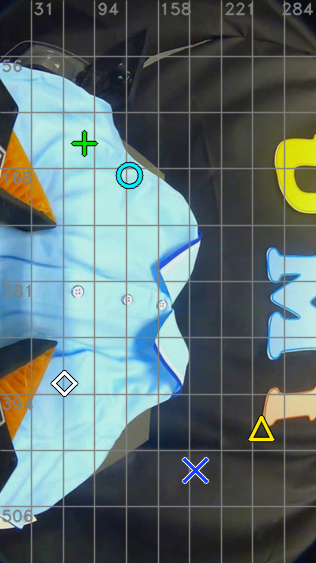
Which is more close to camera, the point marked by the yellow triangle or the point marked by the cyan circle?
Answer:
the point marked by the cyan circle
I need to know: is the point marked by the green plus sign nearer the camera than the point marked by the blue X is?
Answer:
yes
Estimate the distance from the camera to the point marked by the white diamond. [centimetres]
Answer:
approximately 14.6 cm
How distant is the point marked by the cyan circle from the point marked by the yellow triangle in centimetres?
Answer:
approximately 92.5 cm
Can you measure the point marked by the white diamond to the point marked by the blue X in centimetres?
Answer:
approximately 84.6 cm
